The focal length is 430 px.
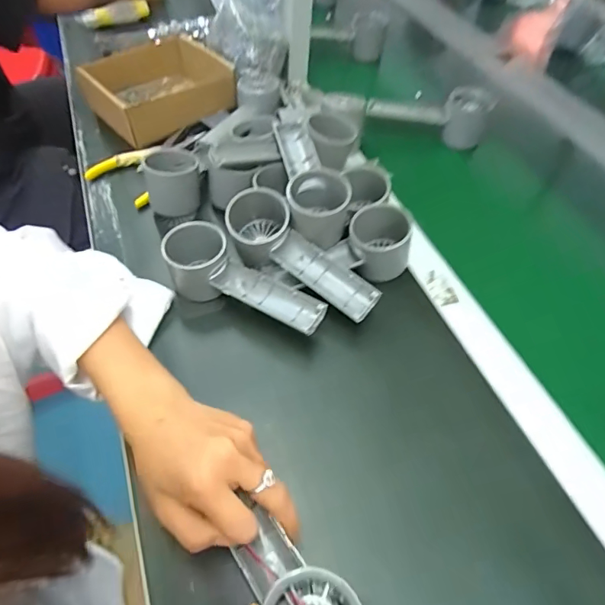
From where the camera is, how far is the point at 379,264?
0.410 m

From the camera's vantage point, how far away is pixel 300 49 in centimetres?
62.6

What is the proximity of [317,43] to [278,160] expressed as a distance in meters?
0.408

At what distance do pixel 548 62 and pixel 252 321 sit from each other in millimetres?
816

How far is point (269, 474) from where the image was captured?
0.252 meters

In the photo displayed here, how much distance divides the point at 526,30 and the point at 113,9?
871mm

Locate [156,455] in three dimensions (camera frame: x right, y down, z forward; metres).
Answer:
(-0.087, 0.091, 0.249)

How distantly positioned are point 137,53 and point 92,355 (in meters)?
0.500

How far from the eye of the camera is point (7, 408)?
0.950ft

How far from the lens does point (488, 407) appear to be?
0.355 meters

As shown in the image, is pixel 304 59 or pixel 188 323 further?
pixel 304 59

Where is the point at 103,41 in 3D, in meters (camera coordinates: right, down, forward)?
(-0.337, -0.440, 0.747)

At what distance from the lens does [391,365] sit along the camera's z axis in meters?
0.380

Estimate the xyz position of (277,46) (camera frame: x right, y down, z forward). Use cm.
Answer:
(-3.5, -35.2, 61.3)

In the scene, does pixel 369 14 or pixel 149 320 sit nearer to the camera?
pixel 149 320

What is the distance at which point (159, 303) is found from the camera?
38.4cm

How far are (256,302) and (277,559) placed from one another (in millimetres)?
205

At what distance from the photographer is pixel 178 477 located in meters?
0.240

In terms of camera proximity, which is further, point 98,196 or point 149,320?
point 98,196

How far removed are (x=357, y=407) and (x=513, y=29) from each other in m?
1.027

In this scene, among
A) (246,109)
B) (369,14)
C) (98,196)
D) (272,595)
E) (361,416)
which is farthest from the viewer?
(369,14)

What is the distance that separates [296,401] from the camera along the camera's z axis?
38.6 cm

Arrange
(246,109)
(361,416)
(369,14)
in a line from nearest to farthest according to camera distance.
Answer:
(361,416), (246,109), (369,14)
